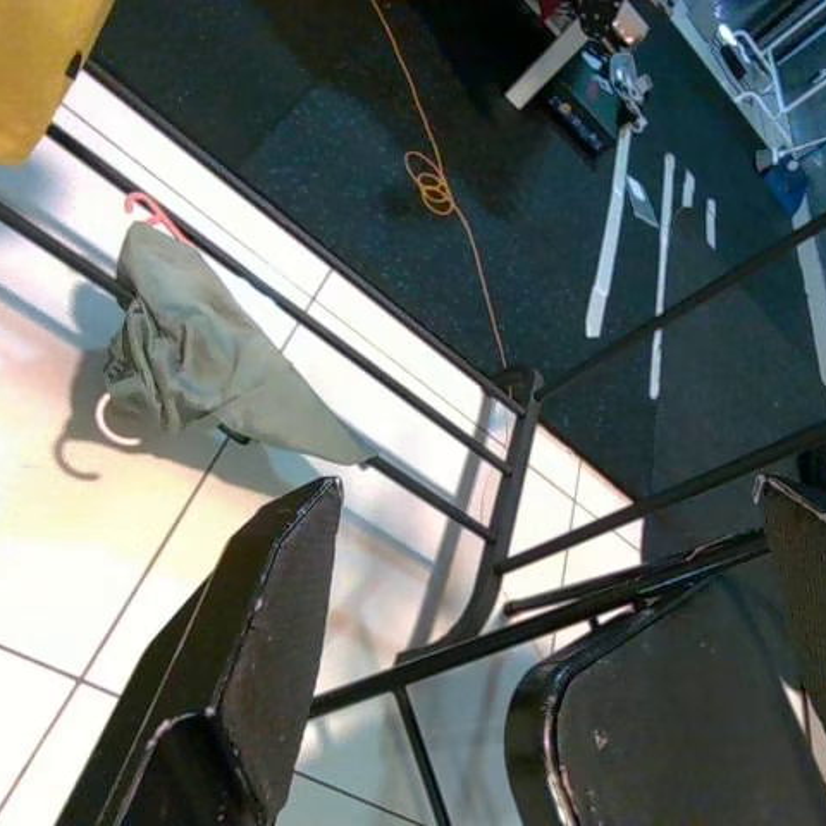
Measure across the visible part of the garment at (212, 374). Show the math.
True size ≈ 13.5 cm
Endpoints: (160, 421), (261, 333)
Apparent size = √((261 - 160)² + (421 - 333)²) = 134 px
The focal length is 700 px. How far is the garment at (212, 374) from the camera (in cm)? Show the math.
Depth = focal length · true size / apparent size = 700 · 13.5 / 134 = 70.5 cm
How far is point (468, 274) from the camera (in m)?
1.29
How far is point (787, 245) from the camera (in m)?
0.83
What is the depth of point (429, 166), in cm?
134.1
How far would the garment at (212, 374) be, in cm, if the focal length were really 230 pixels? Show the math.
Depth = focal length · true size / apparent size = 230 · 13.5 / 134 = 23.2 cm
